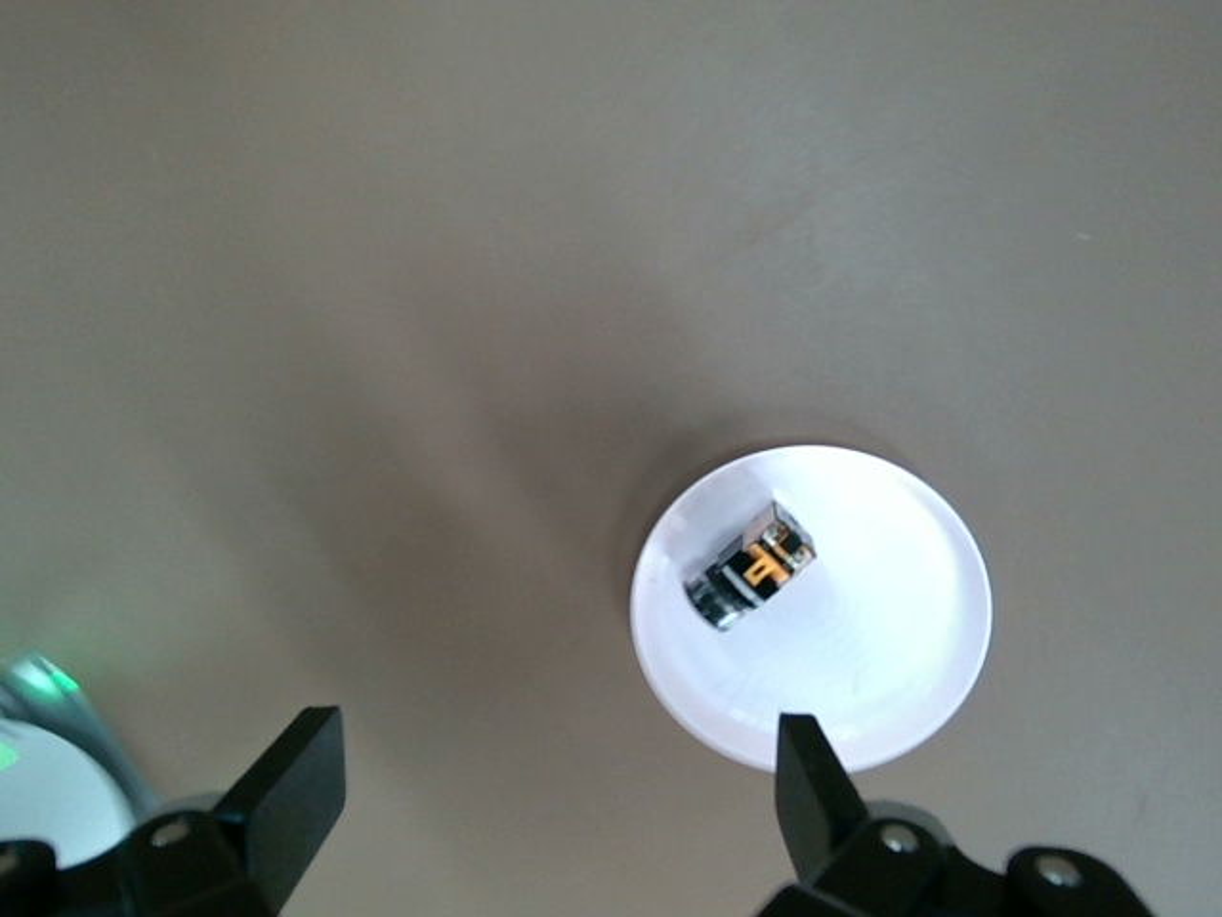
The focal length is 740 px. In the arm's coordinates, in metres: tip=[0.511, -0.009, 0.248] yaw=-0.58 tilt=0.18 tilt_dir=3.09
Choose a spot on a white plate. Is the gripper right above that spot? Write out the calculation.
White plate: at (871, 644)
Where the gripper would land: (664, 476)
Error right in the image ≈ 0.115 m
Error up in the image ≈ -0.091 m
Image right, in the arm's axes = (cos(yaw), sin(yaw)) = (cos(-0.58), sin(-0.58)) = (0.836, -0.548)
Image up, in the arm's axes = (-sin(yaw), cos(yaw)) = (0.548, 0.836)
Move = error right × image right + error up × image up = 0.115 × (0.836, -0.548) + (-0.091) × (0.548, 0.836) = (0.046, -0.139) m
Goal = tip + move = (0.511, -0.009) + (0.046, -0.139) = (0.557, -0.148) m
Distance to move = √(0.046² + (-0.139)²) = 0.146 m
Lined up (within 0.02 m)? 0.146 ≥ 0.02, so no
